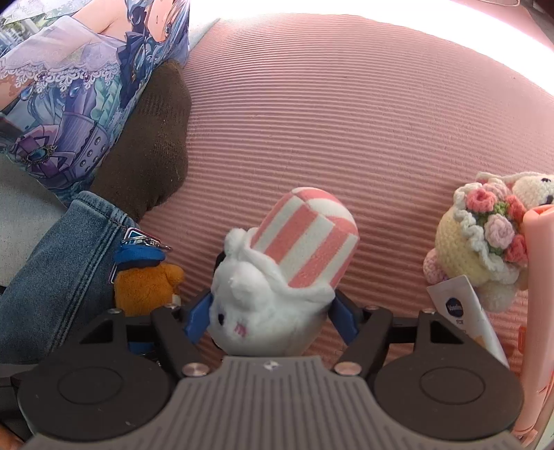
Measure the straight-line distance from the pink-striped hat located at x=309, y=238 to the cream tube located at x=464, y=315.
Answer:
10.6 cm.
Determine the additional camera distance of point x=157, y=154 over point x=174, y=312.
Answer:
14.2 cm.
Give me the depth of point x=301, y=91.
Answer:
25.6 cm.
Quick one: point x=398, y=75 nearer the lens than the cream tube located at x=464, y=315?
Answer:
No.
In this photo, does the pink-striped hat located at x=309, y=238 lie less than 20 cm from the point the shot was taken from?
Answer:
Yes.
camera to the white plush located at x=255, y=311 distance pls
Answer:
10.5 cm.
